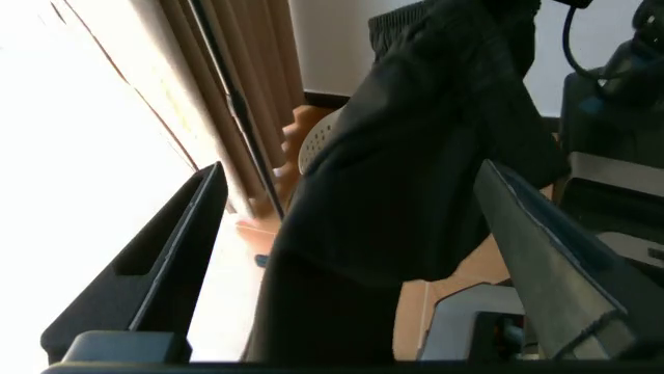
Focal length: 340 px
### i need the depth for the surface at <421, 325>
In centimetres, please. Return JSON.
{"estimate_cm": 111.9}

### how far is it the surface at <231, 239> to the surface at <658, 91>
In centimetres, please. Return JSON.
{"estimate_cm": 135.3}

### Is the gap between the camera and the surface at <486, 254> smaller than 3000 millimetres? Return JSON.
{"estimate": true}

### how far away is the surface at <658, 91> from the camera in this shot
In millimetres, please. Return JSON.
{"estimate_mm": 477}

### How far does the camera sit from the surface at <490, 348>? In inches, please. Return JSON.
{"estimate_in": 33.3}

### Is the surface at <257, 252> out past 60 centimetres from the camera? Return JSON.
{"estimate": true}

